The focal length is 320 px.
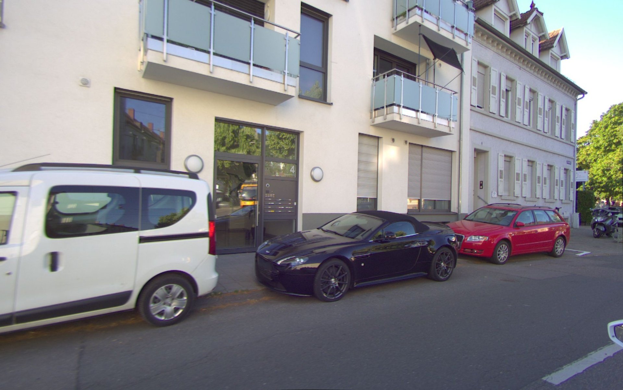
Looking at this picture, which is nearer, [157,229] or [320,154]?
[157,229]

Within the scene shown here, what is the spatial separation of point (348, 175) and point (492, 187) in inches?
350

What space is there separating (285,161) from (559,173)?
1874 centimetres

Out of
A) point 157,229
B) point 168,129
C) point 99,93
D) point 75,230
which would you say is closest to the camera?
point 75,230

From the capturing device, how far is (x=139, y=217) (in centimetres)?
359

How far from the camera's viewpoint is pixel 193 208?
4005 millimetres

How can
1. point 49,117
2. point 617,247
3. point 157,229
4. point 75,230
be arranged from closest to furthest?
point 75,230
point 157,229
point 49,117
point 617,247

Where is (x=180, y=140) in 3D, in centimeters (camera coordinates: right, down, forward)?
(-287, -117, 689)

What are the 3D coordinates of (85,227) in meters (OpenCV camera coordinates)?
(-2.35, 0.30, 3.29)

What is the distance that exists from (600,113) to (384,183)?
5309 cm

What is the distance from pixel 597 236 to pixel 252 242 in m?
13.9

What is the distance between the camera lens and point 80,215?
148 inches

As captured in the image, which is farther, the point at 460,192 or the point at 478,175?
the point at 478,175

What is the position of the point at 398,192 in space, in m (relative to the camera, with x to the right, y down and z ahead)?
(2.89, -0.17, 10.89)

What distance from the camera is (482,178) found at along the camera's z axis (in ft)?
47.2

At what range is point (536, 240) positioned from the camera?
29.8ft

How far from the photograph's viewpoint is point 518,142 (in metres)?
16.3

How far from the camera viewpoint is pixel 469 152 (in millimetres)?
13388

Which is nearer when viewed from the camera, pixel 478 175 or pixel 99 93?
pixel 99 93

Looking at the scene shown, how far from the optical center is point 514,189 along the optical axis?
15867 millimetres

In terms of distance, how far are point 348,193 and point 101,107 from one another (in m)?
6.36

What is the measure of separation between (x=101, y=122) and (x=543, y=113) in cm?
2179

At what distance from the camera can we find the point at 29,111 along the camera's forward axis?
5.48 metres
